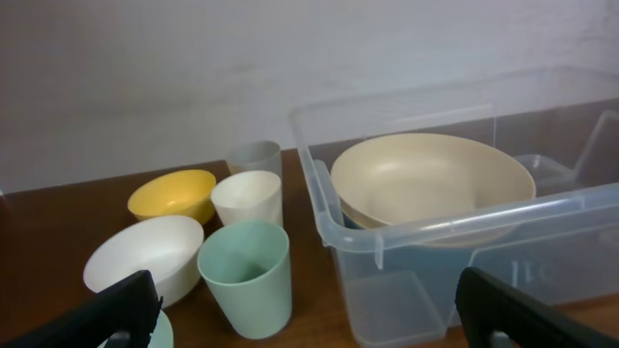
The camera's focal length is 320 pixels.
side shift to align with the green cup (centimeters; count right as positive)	-6
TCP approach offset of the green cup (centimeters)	16
